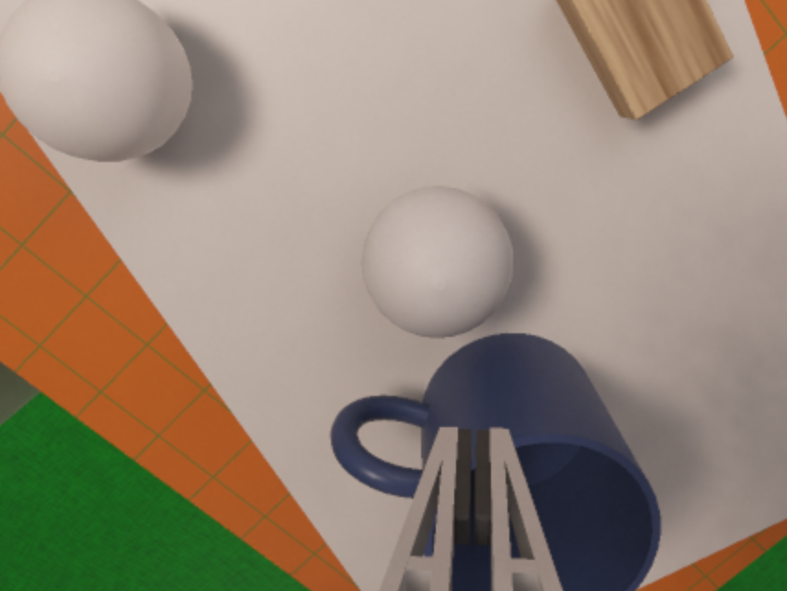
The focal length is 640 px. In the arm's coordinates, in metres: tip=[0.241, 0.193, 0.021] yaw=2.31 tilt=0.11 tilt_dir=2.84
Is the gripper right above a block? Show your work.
Block: at (642, 23)
Spot straight below the gripper: (444, 256)
Gap right in the image ~ 0.073 m
Gap up in the image ~ 0.077 m
Image right, in the arm's axes = (cos(yaw), sin(yaw)) = (cos(2.31), sin(2.31)) = (-0.674, 0.739)
Image up, in the arm's axes = (-sin(yaw), cos(yaw)) = (-0.739, -0.674)
Move = gap right * image right + gap up * image up = 0.073 * (-0.674, 0.739) + 0.077 * (-0.739, -0.674) = (-0.106, 0.002) m
New position = tip + move = (0.241, 0.193) + (-0.106, 0.002) = (0.135, 0.195) m
Distance to move = sqrt((-0.106)**2 + 0.002**2) = 0.106 m
Lined up (within 0.02 m)? 0.106 >= 0.02, so no
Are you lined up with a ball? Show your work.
Ball: at (436, 262)
Spot straight below the gripper: (444, 256)
Gap right in the image ~ -0.002 m
Gap up in the image ~ -0.002 m
Image right, in the arm's axes = (cos(yaw), sin(yaw)) = (cos(2.31), sin(2.31)) = (-0.674, 0.739)
Image up, in the arm's axes = (-sin(yaw), cos(yaw)) = (-0.739, -0.674)
Move = gap right * image right + gap up * image up = -0.002 * (-0.674, 0.739) + (-0.002) * (-0.739, -0.674) = (0.003, 0.000) m
New position = tip + move = (0.241, 0.193) + (0.003, 0.000) = (0.244, 0.193) m
Distance to move = sqrt(0.003**2 + 0.000**2) = 0.003 m
Lined up (within 0.02 m)? 0.003 < 0.02, so yes
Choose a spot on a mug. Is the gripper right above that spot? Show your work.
Mug: at (561, 479)
Spot straight below the gripper: (444, 256)
Gap right in the image ~ 0.056 m
Gap up in the image ~ -0.119 m
Image right, in the arm's axes = (cos(yaw), sin(yaw)) = (cos(2.31), sin(2.31)) = (-0.674, 0.739)
Image up, in the arm's axes = (-sin(yaw), cos(yaw)) = (-0.739, -0.674)
Move = gap right * image right + gap up * image up = 0.056 * (-0.674, 0.739) + (-0.119) * (-0.739, -0.674) = (0.050, 0.122) m
New position = tip + move = (0.241, 0.193) + (0.050, 0.122) = (0.291, 0.315) m
Distance to move = sqrt(0.050**2 + 0.122**2) = 0.132 m
Lined up (within 0.02 m)? 0.132 >= 0.02, so no
